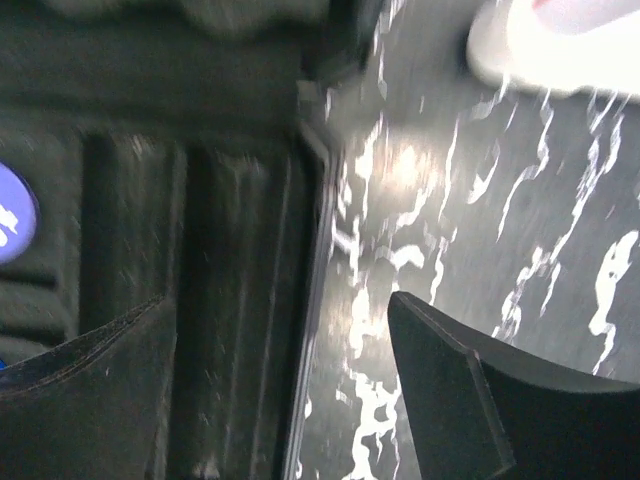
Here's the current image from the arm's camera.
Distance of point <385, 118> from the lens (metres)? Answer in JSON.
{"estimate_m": 0.207}

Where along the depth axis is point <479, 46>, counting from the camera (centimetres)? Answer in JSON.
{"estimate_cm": 19.0}

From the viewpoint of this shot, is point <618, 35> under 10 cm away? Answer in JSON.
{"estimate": false}

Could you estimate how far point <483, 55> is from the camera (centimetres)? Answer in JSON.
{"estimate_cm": 19.1}

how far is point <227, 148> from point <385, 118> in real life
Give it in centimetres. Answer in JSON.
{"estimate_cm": 7.9}

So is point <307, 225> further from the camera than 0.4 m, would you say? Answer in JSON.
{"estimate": false}

